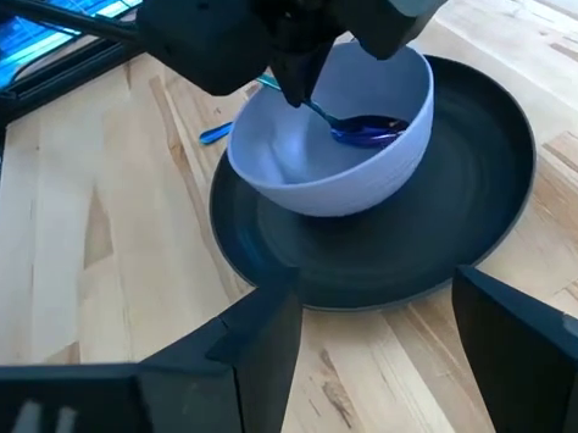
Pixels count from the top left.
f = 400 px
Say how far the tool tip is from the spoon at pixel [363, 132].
Around 240 mm.
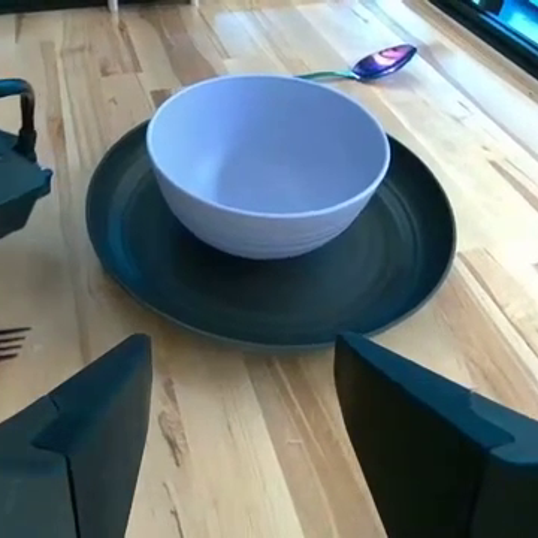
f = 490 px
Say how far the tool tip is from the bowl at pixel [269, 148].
Around 290 mm.
